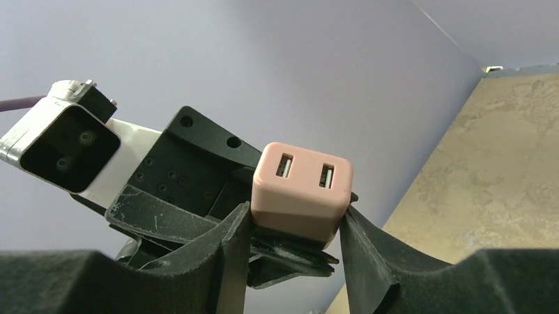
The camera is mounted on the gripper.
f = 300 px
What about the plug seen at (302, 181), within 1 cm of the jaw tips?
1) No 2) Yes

1

